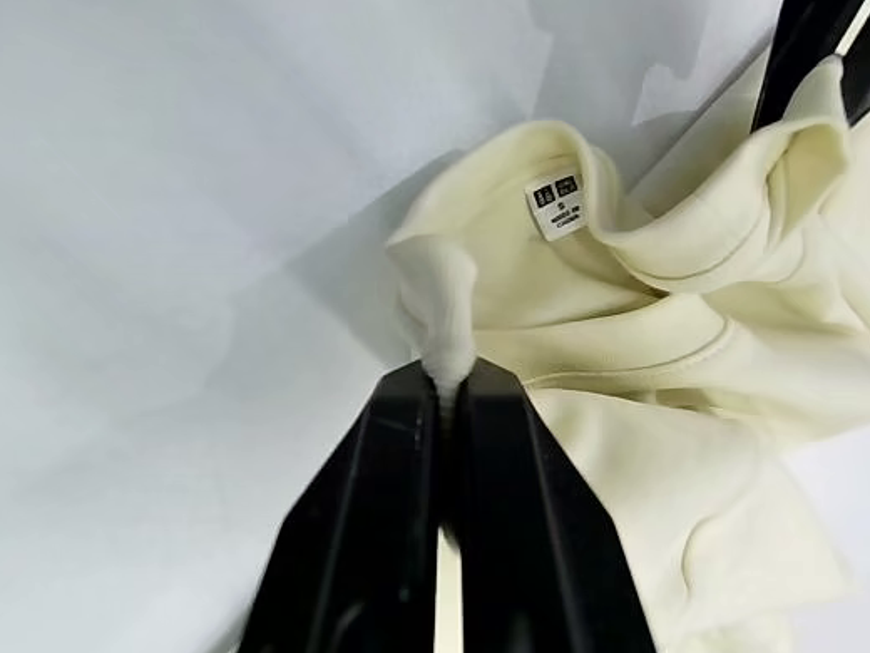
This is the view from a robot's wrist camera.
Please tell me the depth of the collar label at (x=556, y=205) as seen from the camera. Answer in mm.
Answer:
Approx. 134 millimeters.
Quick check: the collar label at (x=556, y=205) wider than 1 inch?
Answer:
Nope.
